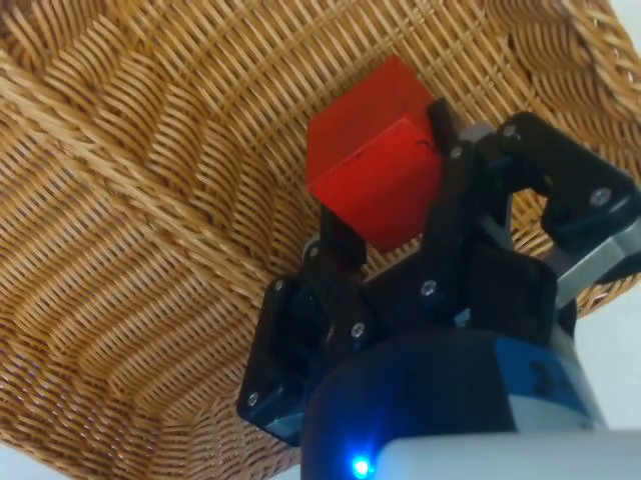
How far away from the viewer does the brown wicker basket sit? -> 26.5 centimetres.
